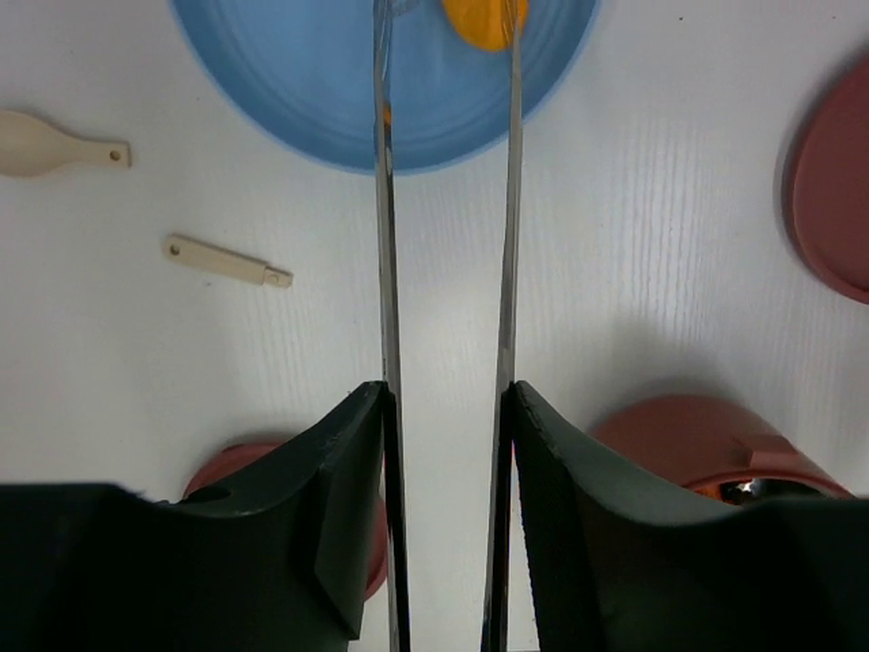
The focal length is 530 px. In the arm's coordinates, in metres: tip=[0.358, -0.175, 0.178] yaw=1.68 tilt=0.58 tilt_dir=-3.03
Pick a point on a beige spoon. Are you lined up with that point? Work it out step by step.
Beige spoon: at (34, 148)
Where the gripper would land: (447, 279)
Gap right in the picture: about -0.215 m
Gap up in the picture: about 0.073 m
Picture right, in the arm's axes = (cos(yaw), sin(yaw)) = (cos(1.68), sin(1.68)) = (-0.109, 0.994)
Picture up, in the arm's axes = (-sin(yaw), cos(yaw)) = (-0.994, -0.109)
Move = gap right * picture right + gap up * picture up = -0.215 * (-0.109, 0.994) + 0.073 * (-0.994, -0.109) = (-0.049, -0.222) m
Goal = tip + move = (0.358, -0.175) + (-0.049, -0.222) = (0.309, -0.397) m
Distance to move = sqrt((-0.049)^2 + (-0.222)^2) = 0.227 m
Lined up (within 0.02 m)? 0.227 >= 0.02, so no
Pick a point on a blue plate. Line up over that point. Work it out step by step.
Blue plate: at (291, 60)
Where the gripper would land: (447, 279)
Gap right in the picture: about -0.077 m
Gap up in the picture: about 0.113 m
Picture right, in the arm's axes = (cos(yaw), sin(yaw)) = (cos(1.68), sin(1.68)) = (-0.109, 0.994)
Picture up, in the arm's axes = (-sin(yaw), cos(yaw)) = (-0.994, -0.109)
Move = gap right * picture right + gap up * picture up = -0.077 * (-0.109, 0.994) + 0.113 * (-0.994, -0.109) = (-0.104, -0.089) m
Goal = tip + move = (0.358, -0.175) + (-0.104, -0.089) = (0.254, -0.264) m
Distance to move = sqrt((-0.104)^2 + (-0.089)^2) = 0.137 m
Lined up before the move (within 0.02 m)? 0.137 >= 0.02, so no
